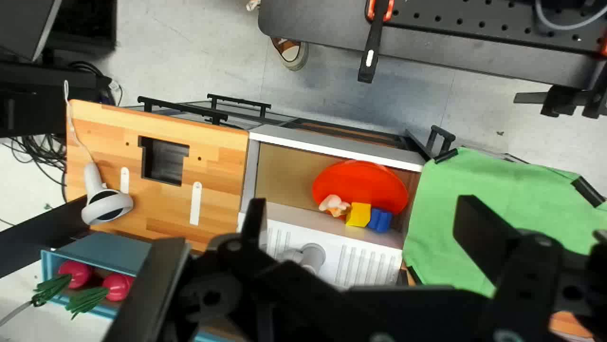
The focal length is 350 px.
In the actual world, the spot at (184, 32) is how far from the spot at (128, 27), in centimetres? approx. 25.5 centimetres
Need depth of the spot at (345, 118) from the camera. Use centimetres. approx. 133.3 centimetres
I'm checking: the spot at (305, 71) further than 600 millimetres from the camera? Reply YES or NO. YES
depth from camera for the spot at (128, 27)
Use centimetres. approx. 143.9 centimetres
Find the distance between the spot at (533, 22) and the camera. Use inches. approx. 17.6 inches
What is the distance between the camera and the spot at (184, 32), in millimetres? approx. 1391 millimetres
